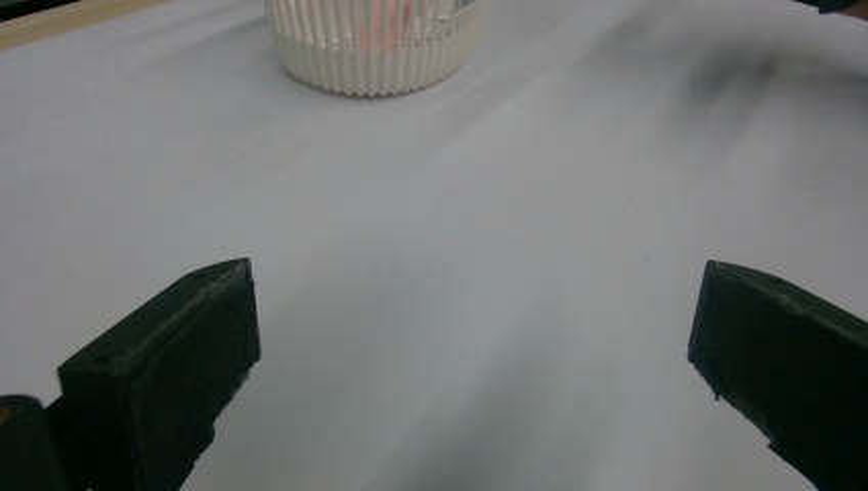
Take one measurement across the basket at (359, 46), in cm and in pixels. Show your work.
True size ≈ 12.6 cm
Edge pixels: (277, 48), (473, 48)
Size in the image = 473 - 277 = 196 px
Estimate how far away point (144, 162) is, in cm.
23.3
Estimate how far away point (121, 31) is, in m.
0.315
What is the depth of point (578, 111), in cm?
29.2
